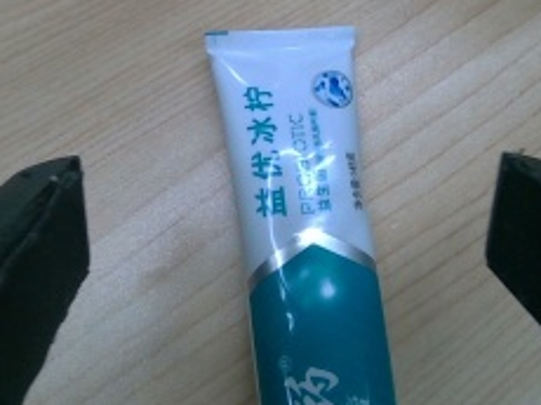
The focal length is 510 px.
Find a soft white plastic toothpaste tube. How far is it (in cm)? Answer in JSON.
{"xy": [281, 69], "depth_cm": 15.1}
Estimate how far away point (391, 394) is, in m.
0.13
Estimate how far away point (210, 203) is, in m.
0.16
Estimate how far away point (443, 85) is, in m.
0.16
